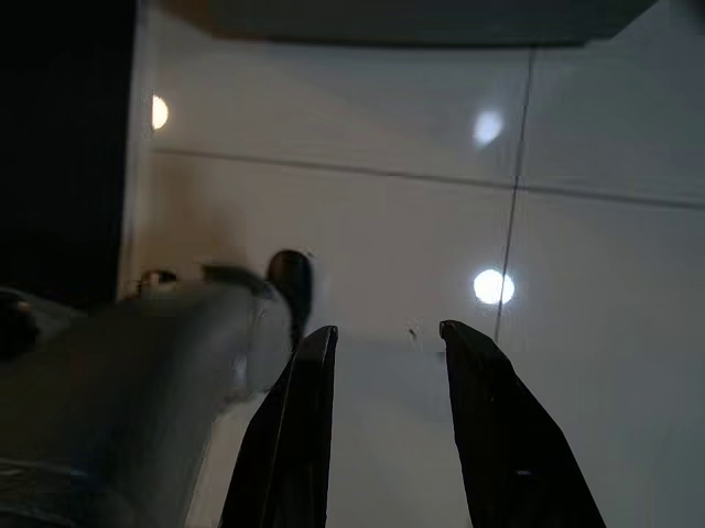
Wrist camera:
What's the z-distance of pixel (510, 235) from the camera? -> 63.3 centimetres
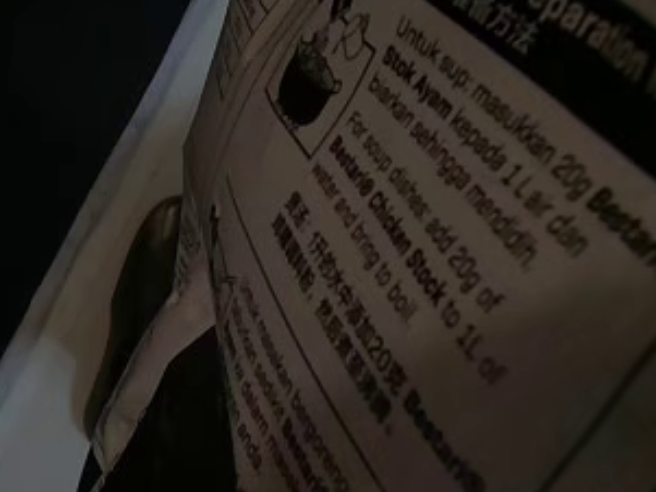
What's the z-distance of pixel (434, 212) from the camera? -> 6.7 centimetres
